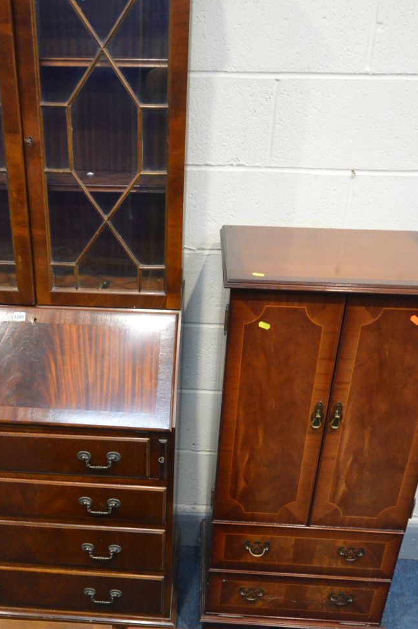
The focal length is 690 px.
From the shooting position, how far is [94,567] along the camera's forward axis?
2.08 metres

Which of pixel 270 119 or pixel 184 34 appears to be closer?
pixel 184 34

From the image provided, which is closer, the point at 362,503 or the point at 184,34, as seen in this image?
the point at 184,34

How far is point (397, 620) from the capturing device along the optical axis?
2373 millimetres

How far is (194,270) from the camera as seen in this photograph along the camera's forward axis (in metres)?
2.33

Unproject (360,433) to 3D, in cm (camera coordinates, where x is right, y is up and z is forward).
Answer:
(43, -34, 198)

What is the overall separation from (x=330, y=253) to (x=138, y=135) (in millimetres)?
621

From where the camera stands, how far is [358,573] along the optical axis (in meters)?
2.15

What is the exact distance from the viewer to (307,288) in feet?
5.89

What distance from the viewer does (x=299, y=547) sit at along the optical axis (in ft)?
6.92

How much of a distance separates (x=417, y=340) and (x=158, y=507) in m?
0.86

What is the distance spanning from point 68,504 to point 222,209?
1.04 m

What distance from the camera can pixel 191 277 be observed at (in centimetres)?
233

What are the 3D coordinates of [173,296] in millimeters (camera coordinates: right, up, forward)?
(-103, 48, 1983)

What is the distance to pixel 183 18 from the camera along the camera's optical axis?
1742mm

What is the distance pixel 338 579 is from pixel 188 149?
142cm

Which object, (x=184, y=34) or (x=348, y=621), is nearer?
(x=184, y=34)

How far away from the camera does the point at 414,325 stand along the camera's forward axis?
1.86 metres

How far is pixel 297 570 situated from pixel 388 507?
13.8 inches

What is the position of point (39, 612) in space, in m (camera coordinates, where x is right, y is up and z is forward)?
(-0.55, -0.97, 2.13)

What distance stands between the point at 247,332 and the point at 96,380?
443mm
